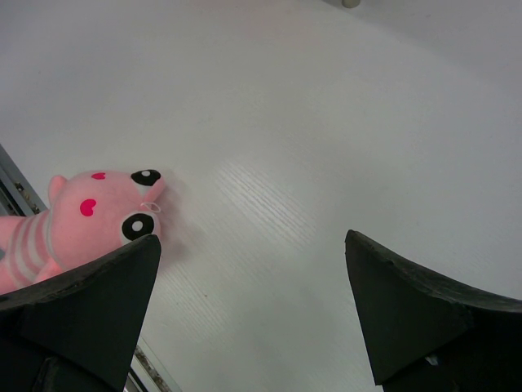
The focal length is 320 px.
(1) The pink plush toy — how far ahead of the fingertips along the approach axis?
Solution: Around 10.2cm to go.
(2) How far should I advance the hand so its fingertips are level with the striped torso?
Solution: About 8.4cm.
